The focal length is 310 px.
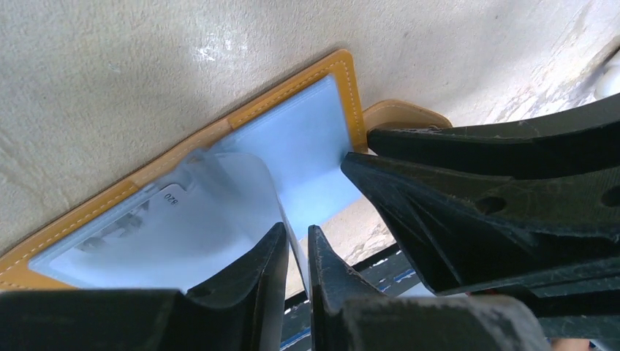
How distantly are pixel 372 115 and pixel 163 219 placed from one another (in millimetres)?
112

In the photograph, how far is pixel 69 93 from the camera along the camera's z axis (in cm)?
9.2

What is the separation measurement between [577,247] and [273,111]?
0.11 m

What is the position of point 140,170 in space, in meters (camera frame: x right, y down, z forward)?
(-0.067, -0.003, 0.119)

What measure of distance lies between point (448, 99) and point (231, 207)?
15.0 centimetres

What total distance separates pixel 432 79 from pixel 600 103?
3.23 inches

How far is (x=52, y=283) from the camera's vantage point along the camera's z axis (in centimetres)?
12.7

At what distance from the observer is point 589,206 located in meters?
0.08

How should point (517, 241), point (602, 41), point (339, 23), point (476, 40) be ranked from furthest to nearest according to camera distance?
point (602, 41) → point (476, 40) → point (339, 23) → point (517, 241)

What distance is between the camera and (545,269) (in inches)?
3.70

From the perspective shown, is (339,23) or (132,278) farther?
(132,278)

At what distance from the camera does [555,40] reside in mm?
226

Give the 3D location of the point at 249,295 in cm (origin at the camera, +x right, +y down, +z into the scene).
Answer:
(-1.4, 2.5, 6.7)

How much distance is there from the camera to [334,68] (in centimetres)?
13.4

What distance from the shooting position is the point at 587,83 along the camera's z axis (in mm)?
313

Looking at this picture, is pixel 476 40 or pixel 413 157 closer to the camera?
pixel 413 157

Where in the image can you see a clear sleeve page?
(241,183)

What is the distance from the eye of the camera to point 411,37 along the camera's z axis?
150mm
